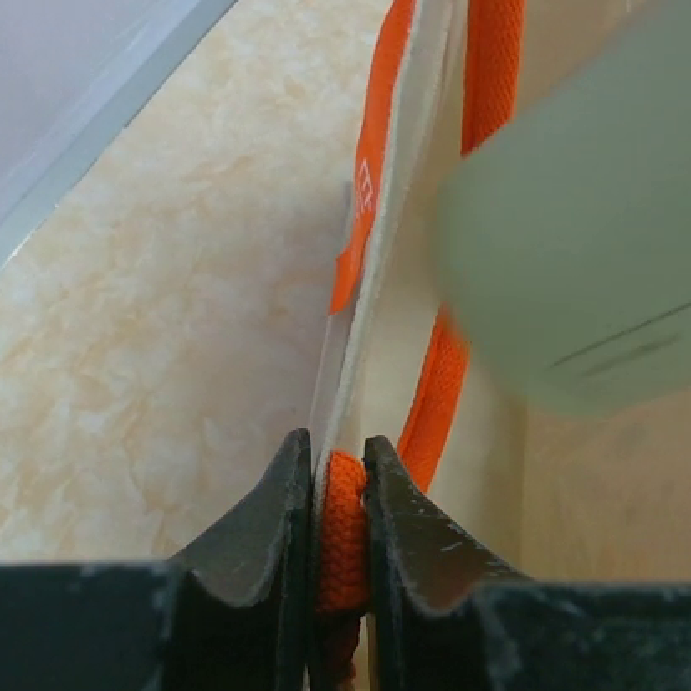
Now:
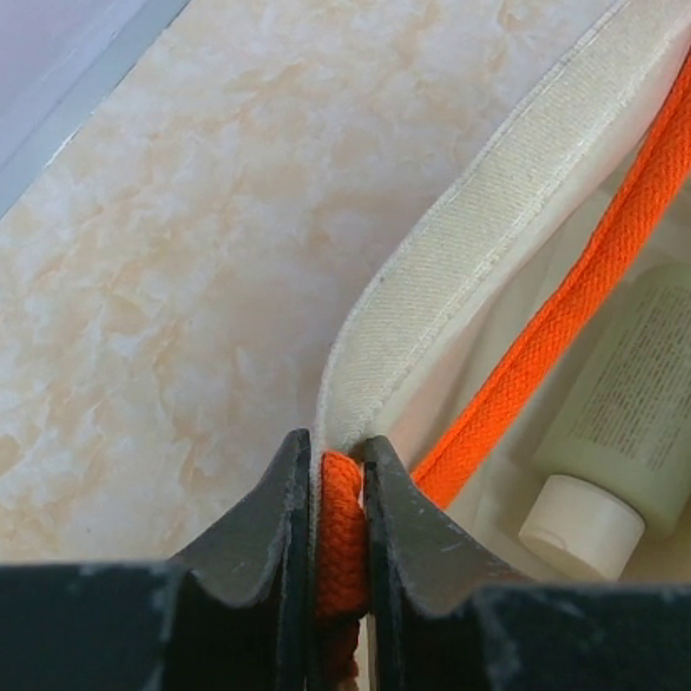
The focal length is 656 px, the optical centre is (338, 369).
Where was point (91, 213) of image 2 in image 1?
[56, 298]
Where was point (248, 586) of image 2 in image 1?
on the gripper
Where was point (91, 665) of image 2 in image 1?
on the gripper
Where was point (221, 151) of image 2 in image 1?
[181, 235]
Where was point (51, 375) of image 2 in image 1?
[19, 456]
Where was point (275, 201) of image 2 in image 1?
[234, 279]
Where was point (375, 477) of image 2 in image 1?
on the gripper
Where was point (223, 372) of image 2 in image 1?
[191, 443]
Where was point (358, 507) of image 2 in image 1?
moved
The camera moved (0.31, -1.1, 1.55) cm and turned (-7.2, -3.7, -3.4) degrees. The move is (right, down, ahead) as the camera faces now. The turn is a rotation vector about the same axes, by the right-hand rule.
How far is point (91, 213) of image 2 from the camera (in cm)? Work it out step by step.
In image 1: (56, 298)
Lens distortion: small
With the camera's turn undone = (56, 298) rotated by (7.2, 3.7, 3.4) degrees = (106, 200)
Disparity in x = 106 − 91 = 15 px
Pixels from centre = 106 − 338 = -232 px
Depth = (focal length × move right − pixels from centre × move ahead) / disparity = (656 × 0.31 − (-232) × 1.55) / 15 = (203.36 − (-359.6)) / 15 = 562.96 / 15 = 37.5 cm
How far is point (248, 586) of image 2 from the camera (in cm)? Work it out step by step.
In image 1: it moves with the camera, so can't triangulate
Depth ≈ 7.3 cm
